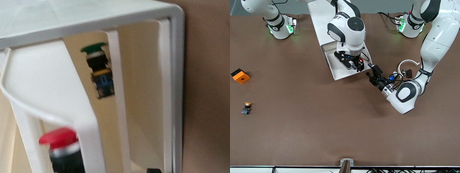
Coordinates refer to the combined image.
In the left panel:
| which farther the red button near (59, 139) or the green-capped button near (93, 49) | green-capped button |
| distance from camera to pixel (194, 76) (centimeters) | 33 |
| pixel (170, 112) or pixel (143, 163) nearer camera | pixel (170, 112) |
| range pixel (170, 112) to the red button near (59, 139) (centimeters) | 21 |
